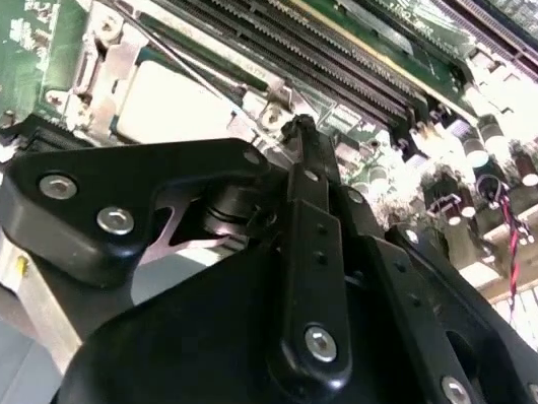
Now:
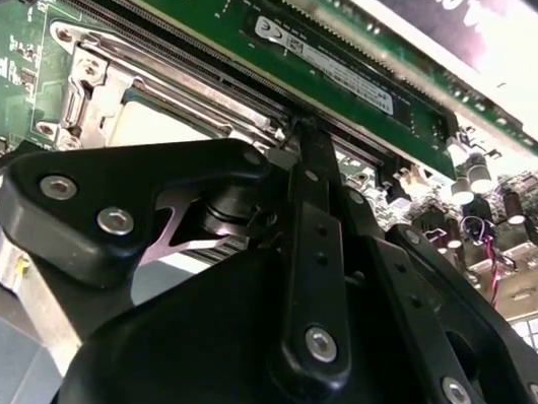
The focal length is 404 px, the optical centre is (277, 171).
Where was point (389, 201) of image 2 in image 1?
[405, 160]
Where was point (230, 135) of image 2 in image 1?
[244, 98]
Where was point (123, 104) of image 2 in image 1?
[137, 64]
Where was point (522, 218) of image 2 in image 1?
[536, 178]
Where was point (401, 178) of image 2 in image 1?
[417, 134]
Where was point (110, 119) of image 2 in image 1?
[122, 82]
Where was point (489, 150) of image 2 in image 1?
[502, 108]
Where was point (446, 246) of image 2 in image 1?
[459, 214]
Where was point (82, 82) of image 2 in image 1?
[97, 42]
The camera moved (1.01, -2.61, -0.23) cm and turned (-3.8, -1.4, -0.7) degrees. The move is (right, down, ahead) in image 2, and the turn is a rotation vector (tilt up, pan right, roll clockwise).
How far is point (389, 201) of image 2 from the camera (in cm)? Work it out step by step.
Match in image 1: (405, 160)
Lens distortion: small
Corrected for the turn = (405, 160) rotated by (3.8, 1.4, 0.7) degrees = (417, 135)
Disparity in y = 135 - 201 = -66 px
Pixels from centre = 135 - 171 = -36 px
Depth = (focal length * move down - pixels from centre * move ahead) / disparity = (404 * (-2.61) - (-36) * (-0.23)) / (-66) = (-1054.44 - 8.28) / (-66) = -1062.72 / (-66) = 16.1 cm
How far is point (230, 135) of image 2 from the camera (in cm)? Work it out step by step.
Match in image 1: (244, 98)
Lens distortion: small
Corrected for the turn = (244, 98) rotated by (3.8, 1.4, 0.7) degrees = (255, 70)
Disparity in y = 70 - 135 = -65 px
Pixels from centre = 70 - 171 = -101 px
Depth = (focal length * move down - pixels from centre * move ahead) / disparity = (404 * (-2.61) - (-101) * (-0.23)) / (-65) = (-1054.44 - 23.23) / (-65) = -1077.67 / (-65) = 16.6 cm
